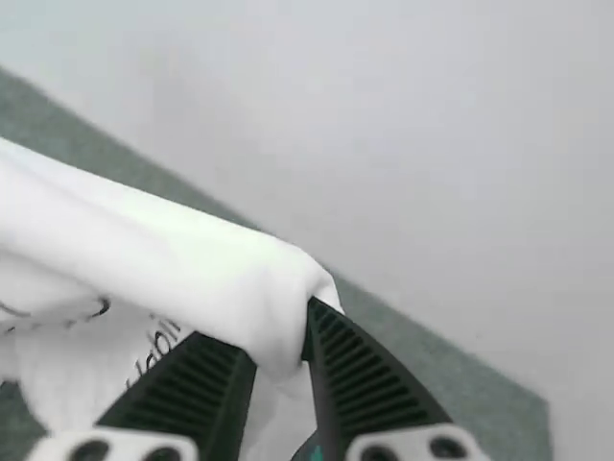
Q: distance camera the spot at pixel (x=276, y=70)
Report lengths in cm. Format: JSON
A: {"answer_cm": 44.8}
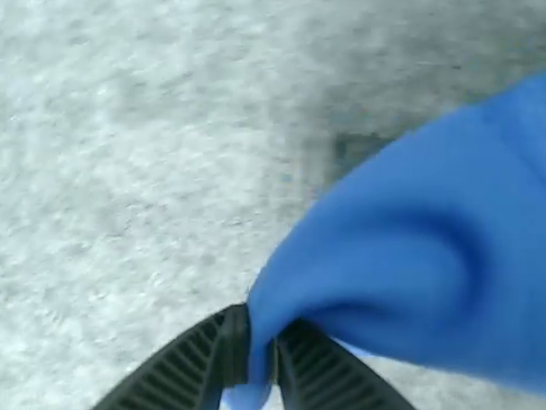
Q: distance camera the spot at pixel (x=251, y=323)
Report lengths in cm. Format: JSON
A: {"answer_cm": 12.0}
